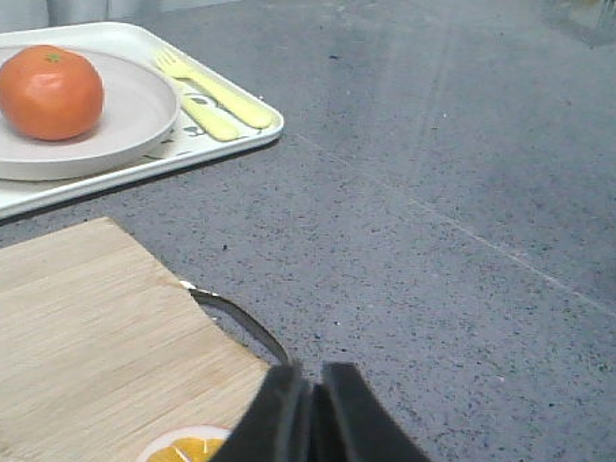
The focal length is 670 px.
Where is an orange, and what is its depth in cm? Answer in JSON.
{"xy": [47, 86], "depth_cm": 45.2}
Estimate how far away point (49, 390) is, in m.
0.296
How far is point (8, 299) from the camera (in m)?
0.338
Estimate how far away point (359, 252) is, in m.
0.440
